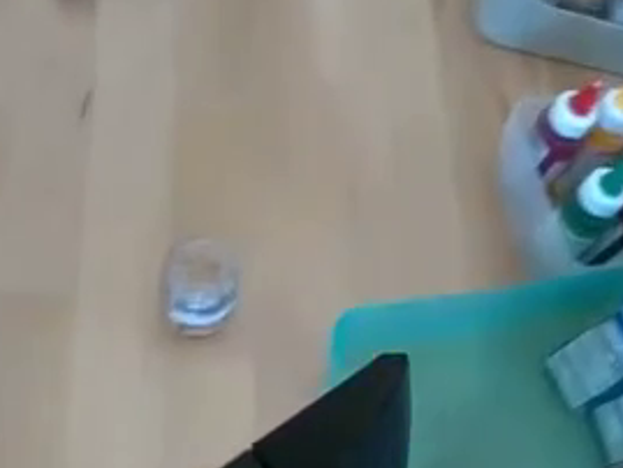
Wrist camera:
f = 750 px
[request] I'd like the distance from the camera to the surface at (195,432). Use millimetres.
[reply] Approximately 430 millimetres.
[request] Assess if the surface at (392,418) is at a larger distance from the camera than the surface at (554,137). Reply YES or NO.
[reply] NO.
[request] What distance is the surface at (269,15) from the camera at? Use millimetres.
[reply] Approximately 568 millimetres.
[request] Estimate the true distance between the surface at (195,432) and the surface at (392,418). Use millimetres.
[reply] Approximately 359 millimetres.
